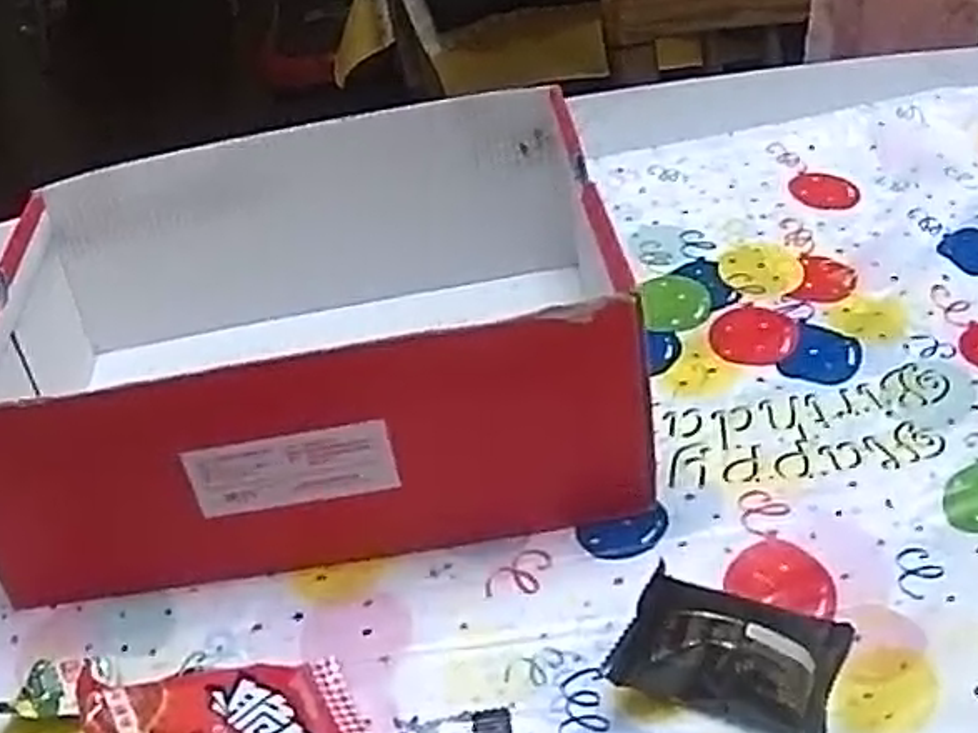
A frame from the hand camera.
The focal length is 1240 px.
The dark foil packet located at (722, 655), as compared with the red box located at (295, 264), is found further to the right in the image.
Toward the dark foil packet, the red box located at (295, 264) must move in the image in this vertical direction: down.
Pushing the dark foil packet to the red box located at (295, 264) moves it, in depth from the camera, farther
